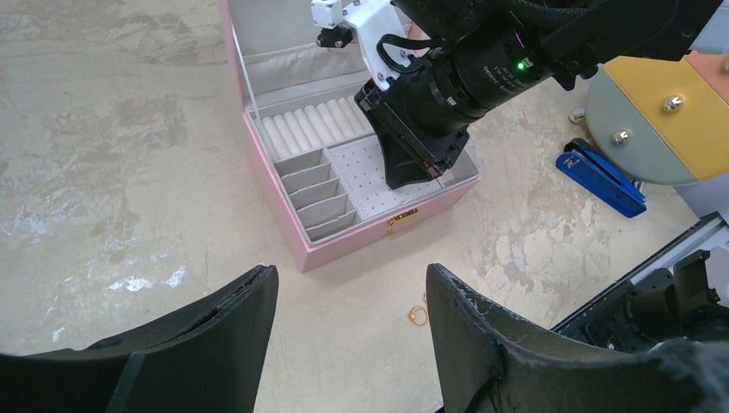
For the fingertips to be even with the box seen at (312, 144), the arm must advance twenty-five centimetres.
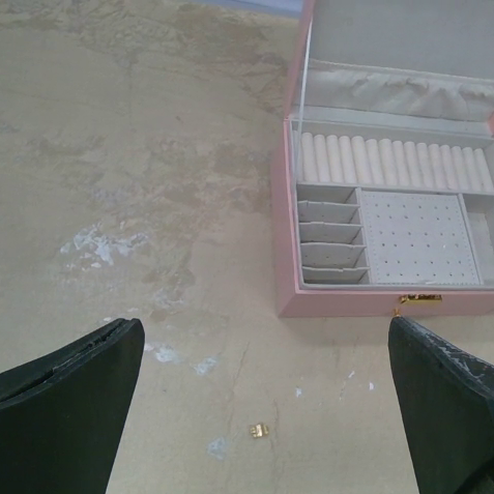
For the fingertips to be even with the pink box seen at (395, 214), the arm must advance twenty-two centimetres.
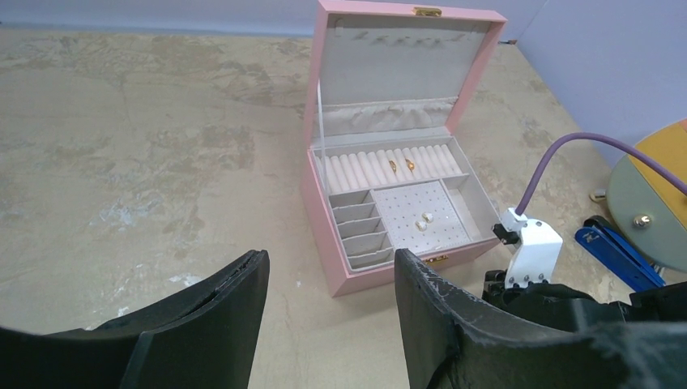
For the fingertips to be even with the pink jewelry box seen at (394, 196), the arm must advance twenty-two centimetres.
